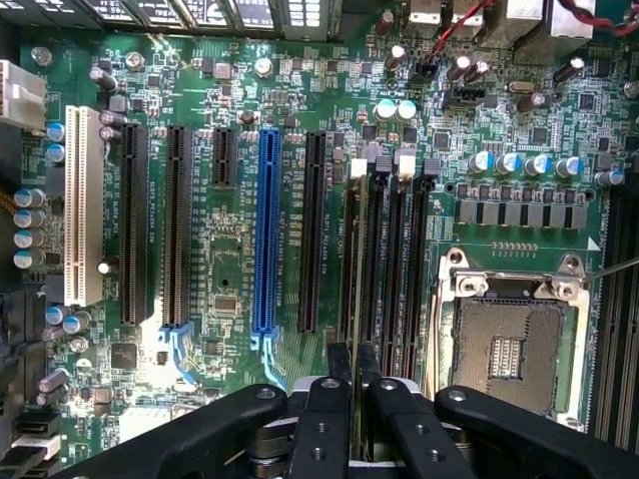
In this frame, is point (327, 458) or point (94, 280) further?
point (94, 280)

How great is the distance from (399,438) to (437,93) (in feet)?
0.492

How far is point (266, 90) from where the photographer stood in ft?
0.584

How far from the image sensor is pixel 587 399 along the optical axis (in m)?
0.189

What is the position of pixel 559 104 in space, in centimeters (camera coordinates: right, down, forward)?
(11.0, -6.2, 18.0)

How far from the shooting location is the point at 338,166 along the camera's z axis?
0.589 ft

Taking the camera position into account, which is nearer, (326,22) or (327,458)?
(327,458)

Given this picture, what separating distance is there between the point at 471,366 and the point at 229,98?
0.167 m

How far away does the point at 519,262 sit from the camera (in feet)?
0.605

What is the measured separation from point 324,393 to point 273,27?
148 mm

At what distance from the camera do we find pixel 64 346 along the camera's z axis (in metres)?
0.183

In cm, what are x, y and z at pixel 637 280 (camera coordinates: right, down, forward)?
(14.9, 1.9, 18.3)

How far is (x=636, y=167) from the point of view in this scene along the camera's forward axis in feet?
0.585

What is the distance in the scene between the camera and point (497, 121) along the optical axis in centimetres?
18.0

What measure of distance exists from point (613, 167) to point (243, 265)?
7.00 inches

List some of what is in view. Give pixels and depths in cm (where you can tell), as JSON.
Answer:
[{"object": "white end clip", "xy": [358, 167], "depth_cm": 16.3}, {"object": "motherboard", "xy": [229, 301], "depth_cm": 18.3}, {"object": "ram", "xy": [358, 393]}]

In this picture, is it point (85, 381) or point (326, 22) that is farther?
point (85, 381)

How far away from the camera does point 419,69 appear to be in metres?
0.166
